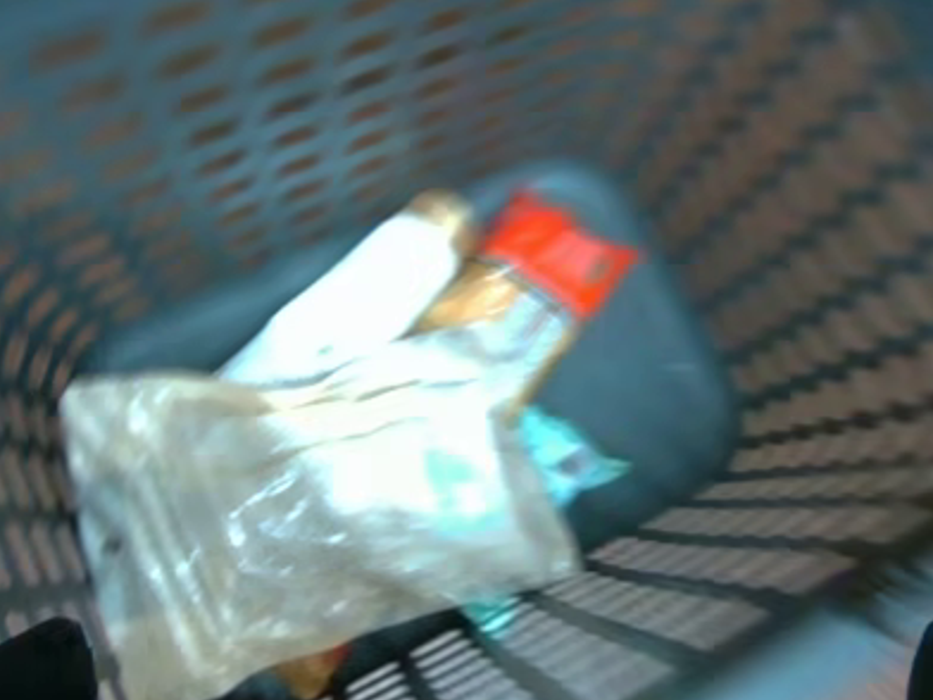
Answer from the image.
[request] From the red-topped packet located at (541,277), is the basket located at (70,151) down or up in the frame?
[reply] up
[request] Which is it in the photo: is the white bottle to the left or to the right of the red-topped packet?
[reply] left
[request] If the white bottle located at (367,301) had to go to where the basket located at (70,151) is, what would the move be in the camera's left/right, up/down and forward/back directions?
[reply] 9.4 cm left, 4.3 cm up and 12.7 cm back
[request] If the gripper picked up the basket located at (70,151), would it bring it closer to the camera or farther from the camera to place it at the red-topped packet?
[reply] farther
